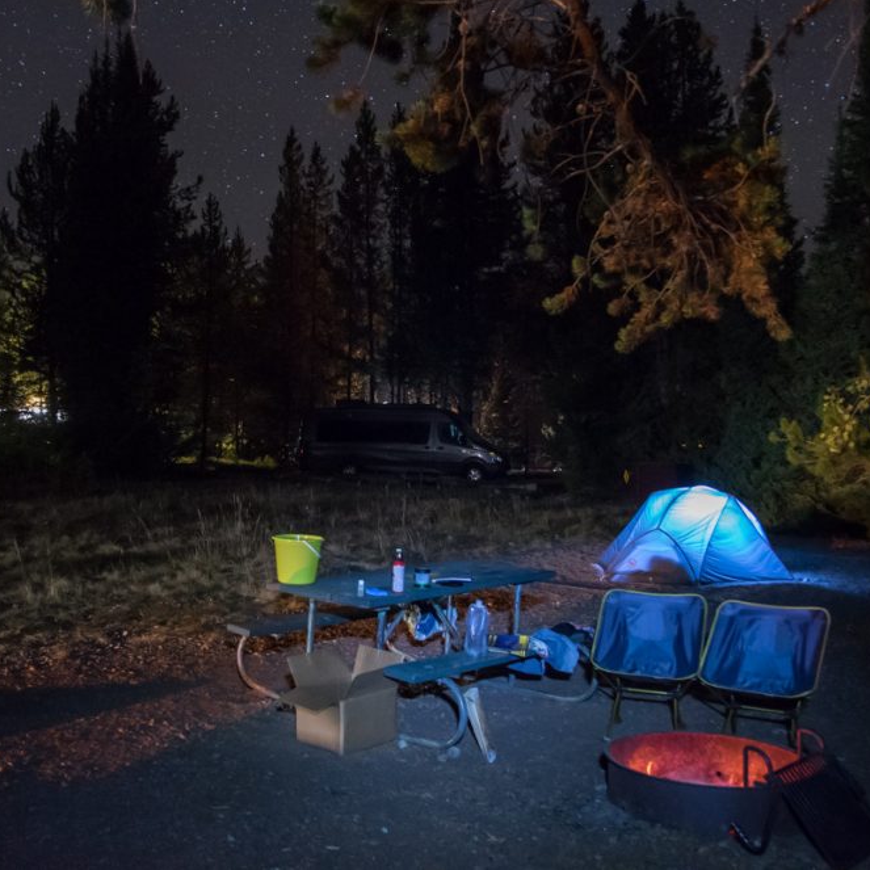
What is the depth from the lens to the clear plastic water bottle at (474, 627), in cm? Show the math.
Edges: (479, 598), (474, 656)
Physical span across the line of sight ≈ 36.6 cm
Apparent span = √((479 − 474)² + (656 − 598)²) = 58 px
Focal length ≈ 1080 px
Depth = focal length × physical span ÷ apparent span = 1080 × 36.6 ÷ 58 = 681.5 cm
